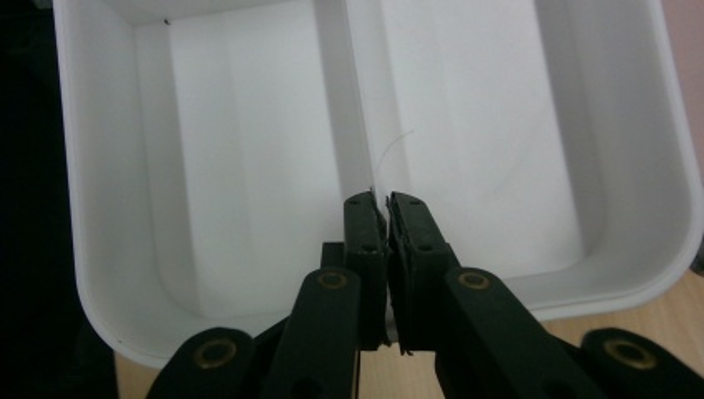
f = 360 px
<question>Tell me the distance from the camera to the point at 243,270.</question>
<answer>203 millimetres</answer>
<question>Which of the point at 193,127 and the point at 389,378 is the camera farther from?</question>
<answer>the point at 389,378</answer>
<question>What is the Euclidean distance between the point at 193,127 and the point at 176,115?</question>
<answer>12 millimetres</answer>
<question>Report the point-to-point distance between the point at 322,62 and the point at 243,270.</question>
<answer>129 millimetres</answer>
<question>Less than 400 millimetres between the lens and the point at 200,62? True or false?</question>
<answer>true</answer>
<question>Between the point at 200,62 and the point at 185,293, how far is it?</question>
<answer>134 millimetres</answer>
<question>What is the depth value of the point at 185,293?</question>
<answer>199 millimetres</answer>
